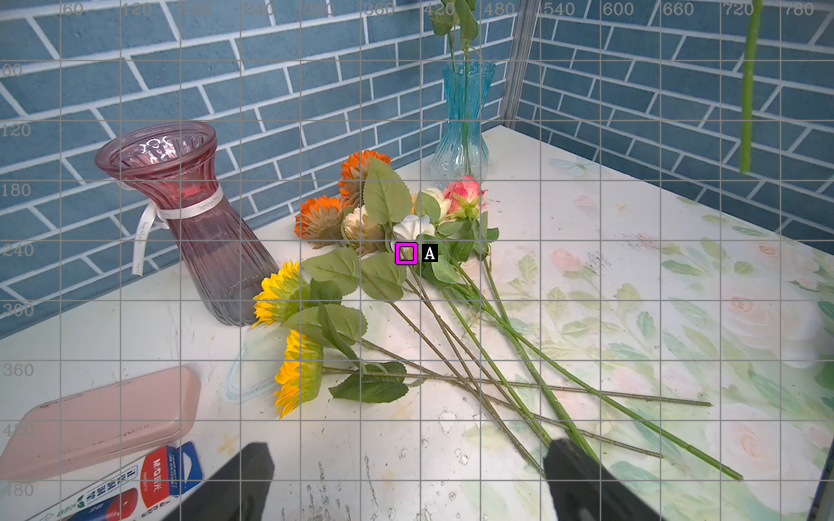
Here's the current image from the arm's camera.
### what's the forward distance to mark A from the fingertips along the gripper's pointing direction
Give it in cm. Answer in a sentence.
The fingertips would draw even with mark A after a forward move of 31.3 centimetres.

